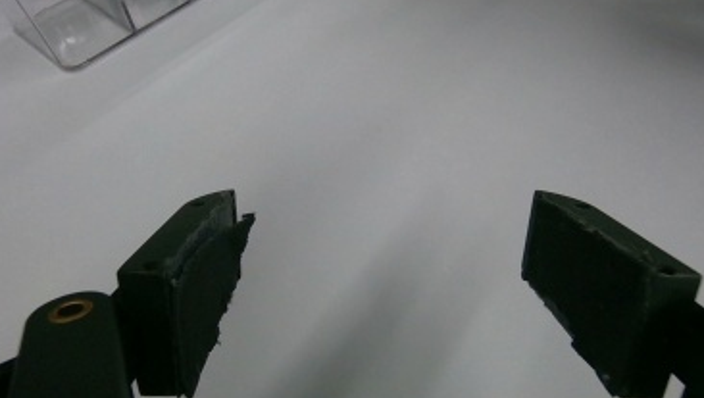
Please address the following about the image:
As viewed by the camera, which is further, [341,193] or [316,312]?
[341,193]

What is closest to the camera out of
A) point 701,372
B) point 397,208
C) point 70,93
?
point 701,372

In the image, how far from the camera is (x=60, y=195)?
0.612 ft

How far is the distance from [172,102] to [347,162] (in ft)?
0.324

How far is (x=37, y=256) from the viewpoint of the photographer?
171 mm

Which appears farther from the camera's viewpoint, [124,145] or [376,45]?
[376,45]

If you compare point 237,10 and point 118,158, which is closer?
point 118,158

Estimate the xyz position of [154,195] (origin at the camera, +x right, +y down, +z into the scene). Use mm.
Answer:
(-90, -2, 190)

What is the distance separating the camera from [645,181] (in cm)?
21.4

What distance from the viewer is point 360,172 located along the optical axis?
0.670ft

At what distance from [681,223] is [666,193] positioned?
0.057 feet

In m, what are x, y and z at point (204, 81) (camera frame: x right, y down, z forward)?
(-0.081, -0.065, 0.227)

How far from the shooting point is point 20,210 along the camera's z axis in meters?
0.181

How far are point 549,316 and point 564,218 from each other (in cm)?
10.7

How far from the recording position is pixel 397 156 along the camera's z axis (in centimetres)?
21.1

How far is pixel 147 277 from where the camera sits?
0.214ft

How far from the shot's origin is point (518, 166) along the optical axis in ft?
0.699

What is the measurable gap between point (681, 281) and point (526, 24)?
0.824ft

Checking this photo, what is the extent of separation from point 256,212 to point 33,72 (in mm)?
154

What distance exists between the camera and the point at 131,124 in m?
0.209

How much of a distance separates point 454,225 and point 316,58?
0.414 feet

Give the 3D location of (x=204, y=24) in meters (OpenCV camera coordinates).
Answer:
(-0.090, -0.107, 0.250)

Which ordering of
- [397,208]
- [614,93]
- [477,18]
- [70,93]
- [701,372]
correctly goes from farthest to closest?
[477,18] → [614,93] → [70,93] → [397,208] → [701,372]
